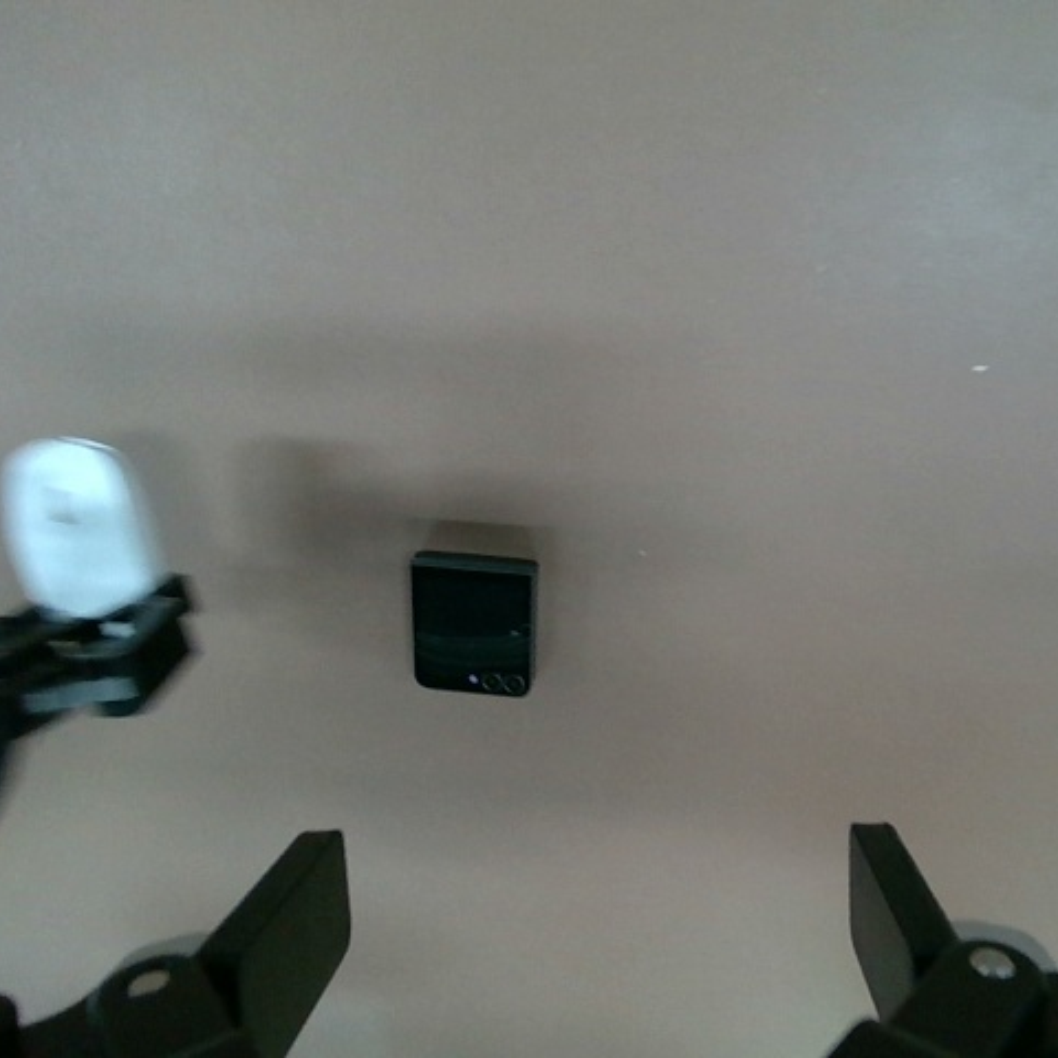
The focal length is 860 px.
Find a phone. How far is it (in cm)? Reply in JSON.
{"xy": [477, 622], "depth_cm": 48.8}
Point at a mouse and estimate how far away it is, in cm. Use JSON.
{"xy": [76, 516], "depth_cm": 39.7}
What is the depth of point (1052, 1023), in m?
0.097
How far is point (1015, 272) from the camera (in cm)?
42.8
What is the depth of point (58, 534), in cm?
39.7
